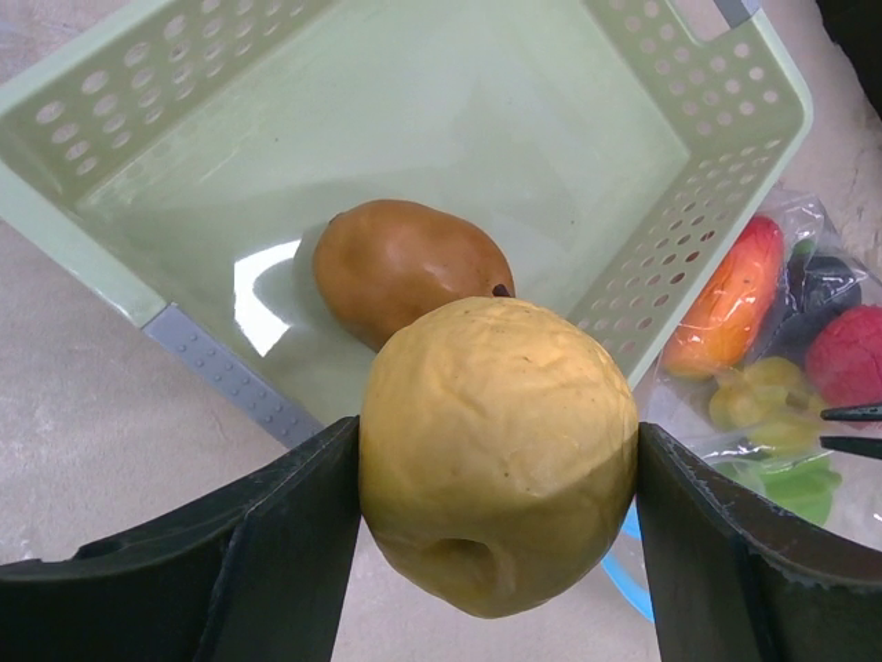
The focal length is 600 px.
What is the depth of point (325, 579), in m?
0.111
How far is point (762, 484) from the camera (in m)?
0.358
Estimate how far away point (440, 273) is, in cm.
23.4
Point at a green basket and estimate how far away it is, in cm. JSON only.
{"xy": [594, 123], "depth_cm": 34.4}
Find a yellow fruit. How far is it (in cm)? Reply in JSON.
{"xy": [500, 407], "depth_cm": 11.6}
